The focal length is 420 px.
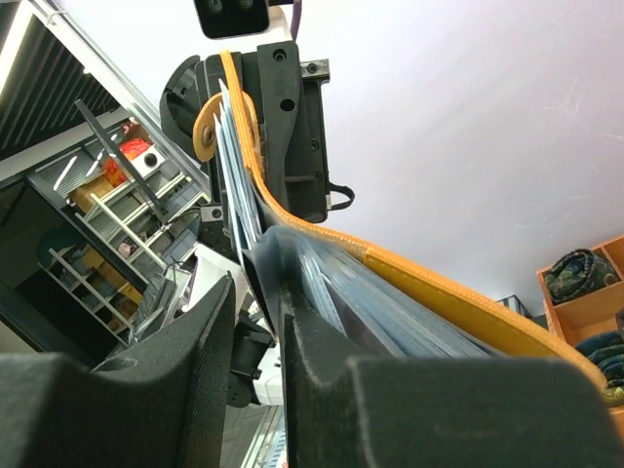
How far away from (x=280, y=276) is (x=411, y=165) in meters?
0.554

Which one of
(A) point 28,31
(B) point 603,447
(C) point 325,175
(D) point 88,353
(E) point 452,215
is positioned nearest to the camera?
(B) point 603,447

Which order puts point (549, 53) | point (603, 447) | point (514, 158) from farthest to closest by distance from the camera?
point (514, 158) > point (549, 53) > point (603, 447)

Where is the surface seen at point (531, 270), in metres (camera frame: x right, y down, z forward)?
(0.343, 0.057, 0.688)

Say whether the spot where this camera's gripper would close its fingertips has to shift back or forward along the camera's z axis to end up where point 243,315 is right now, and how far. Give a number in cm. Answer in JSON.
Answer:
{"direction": "forward", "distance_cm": 40.9}

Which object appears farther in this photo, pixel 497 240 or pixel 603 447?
pixel 497 240

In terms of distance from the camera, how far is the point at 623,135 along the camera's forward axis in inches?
21.82

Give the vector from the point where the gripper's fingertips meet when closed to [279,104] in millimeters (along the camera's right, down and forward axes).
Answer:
(2, -84, 64)

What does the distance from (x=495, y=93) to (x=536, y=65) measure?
0.172ft

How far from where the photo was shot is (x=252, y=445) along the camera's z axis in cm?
90.1

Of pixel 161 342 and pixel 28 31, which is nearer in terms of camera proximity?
pixel 161 342

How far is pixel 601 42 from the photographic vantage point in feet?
1.672

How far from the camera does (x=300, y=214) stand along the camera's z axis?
9.33 inches

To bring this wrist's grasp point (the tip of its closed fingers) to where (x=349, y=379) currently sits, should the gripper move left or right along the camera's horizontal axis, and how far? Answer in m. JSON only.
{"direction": "right", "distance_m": 0.023}

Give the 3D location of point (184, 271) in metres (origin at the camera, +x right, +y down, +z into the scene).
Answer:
(-0.208, 0.061, 0.670)

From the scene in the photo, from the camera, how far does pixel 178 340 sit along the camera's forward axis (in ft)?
0.282

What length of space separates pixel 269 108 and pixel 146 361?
0.533ft

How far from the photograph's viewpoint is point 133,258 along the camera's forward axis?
425.5 centimetres

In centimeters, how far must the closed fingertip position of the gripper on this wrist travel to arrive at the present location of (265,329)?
43.0

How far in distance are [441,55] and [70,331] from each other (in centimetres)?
426.6

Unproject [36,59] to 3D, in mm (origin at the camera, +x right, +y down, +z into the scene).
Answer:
(-2156, -1365, 3075)

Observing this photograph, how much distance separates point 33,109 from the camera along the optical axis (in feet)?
11.813

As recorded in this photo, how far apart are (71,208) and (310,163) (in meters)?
4.521

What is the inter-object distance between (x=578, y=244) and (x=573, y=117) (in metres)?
0.192

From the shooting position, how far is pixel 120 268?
424.7cm

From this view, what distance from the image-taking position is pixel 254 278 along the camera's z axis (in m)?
0.135

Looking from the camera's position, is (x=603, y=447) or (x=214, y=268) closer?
(x=603, y=447)
